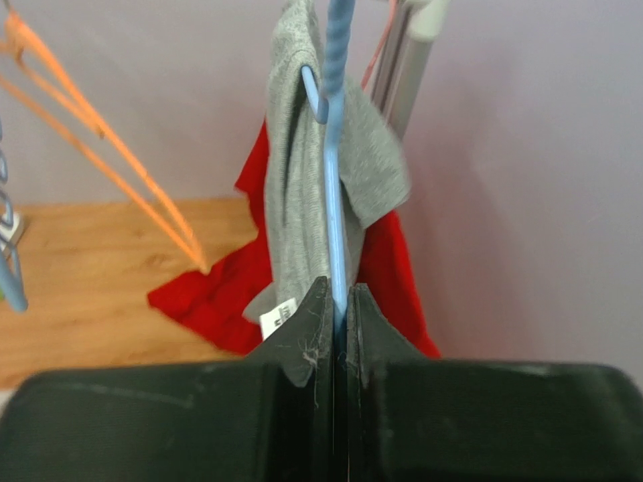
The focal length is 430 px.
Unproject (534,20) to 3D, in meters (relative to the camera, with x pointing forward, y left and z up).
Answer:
(0.389, -0.200, 0.207)

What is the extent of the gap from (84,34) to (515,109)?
1.916 ft

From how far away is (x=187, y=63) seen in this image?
2.217ft

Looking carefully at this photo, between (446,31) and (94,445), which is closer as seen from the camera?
(94,445)

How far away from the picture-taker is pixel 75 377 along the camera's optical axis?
0.115ft

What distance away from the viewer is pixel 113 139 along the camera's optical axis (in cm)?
72.9

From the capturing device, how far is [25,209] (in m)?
0.820

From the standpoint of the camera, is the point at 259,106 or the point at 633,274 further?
the point at 259,106

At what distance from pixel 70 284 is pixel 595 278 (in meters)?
0.754

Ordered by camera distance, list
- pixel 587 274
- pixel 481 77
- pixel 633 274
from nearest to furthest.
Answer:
pixel 633 274
pixel 587 274
pixel 481 77

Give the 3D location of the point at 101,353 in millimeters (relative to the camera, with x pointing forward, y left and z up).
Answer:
(669, 331, -170)

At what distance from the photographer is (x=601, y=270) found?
341 millimetres

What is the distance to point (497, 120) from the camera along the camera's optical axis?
453mm

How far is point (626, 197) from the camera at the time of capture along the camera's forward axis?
1.031 ft

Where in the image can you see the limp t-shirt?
(291, 201)

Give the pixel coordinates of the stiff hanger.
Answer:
(333, 226)

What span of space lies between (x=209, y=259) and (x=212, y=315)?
12.6cm

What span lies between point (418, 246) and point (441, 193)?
0.331 ft

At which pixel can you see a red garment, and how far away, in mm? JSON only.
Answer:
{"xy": [220, 291], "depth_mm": 746}

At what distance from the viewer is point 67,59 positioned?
641 millimetres
